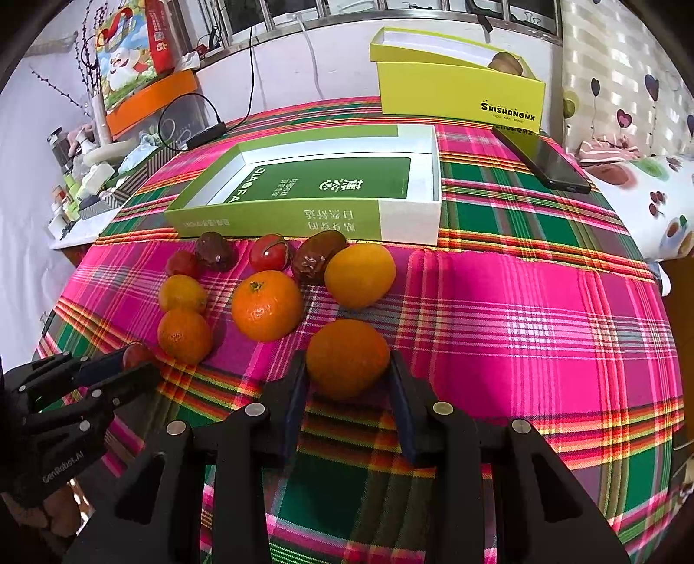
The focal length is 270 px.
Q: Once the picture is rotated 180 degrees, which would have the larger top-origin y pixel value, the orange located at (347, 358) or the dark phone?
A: The dark phone
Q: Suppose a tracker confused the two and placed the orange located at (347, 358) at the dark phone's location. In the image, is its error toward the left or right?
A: Right
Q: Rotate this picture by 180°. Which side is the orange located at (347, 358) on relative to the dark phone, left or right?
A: Right
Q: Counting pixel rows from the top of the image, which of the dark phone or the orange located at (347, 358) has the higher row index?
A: The orange
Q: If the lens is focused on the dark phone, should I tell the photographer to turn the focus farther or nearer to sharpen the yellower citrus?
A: Nearer
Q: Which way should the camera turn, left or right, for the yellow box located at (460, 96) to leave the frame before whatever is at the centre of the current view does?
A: Left
